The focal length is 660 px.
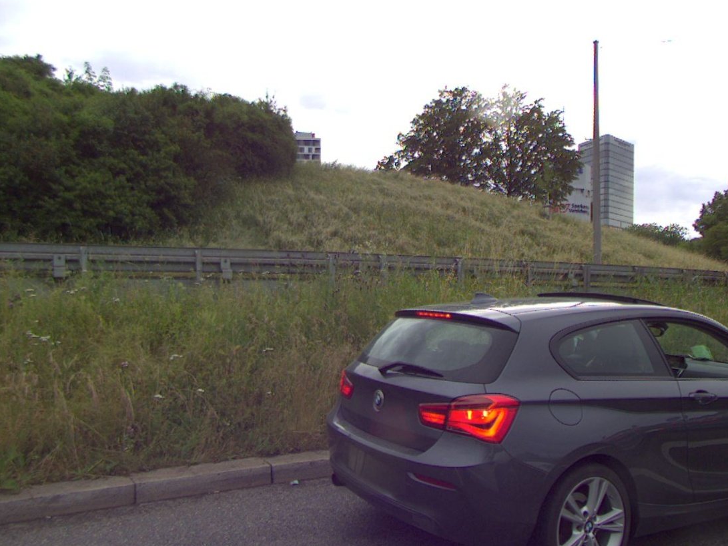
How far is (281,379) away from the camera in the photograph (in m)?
6.37

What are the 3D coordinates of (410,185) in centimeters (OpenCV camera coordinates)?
(272, -490, 3896)

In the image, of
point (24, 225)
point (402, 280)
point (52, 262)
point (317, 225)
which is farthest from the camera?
point (317, 225)

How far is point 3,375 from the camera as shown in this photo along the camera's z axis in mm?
4738

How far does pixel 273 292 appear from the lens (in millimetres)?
8011

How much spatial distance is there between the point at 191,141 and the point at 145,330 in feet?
68.7

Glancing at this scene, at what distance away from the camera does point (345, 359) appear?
3.60 metres

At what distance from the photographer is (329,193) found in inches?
1285

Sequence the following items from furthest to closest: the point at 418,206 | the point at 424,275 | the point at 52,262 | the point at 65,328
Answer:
the point at 418,206 > the point at 424,275 > the point at 52,262 > the point at 65,328

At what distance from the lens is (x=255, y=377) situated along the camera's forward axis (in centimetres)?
604

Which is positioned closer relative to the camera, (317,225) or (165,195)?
(165,195)

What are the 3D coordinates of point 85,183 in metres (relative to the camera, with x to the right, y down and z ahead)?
(-9.01, -2.78, 21.03)

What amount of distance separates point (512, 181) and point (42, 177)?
38.1m

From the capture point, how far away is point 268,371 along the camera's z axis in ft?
19.7

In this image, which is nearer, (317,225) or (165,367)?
(165,367)

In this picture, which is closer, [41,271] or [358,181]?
[41,271]

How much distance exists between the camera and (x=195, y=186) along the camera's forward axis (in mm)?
26503

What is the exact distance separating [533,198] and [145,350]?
148 feet

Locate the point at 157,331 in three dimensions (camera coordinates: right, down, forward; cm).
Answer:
(-216, 59, 679)

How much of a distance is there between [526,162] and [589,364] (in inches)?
1993

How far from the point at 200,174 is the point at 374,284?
69.2ft

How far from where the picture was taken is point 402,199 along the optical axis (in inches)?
1333

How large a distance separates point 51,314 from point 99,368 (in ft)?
4.27
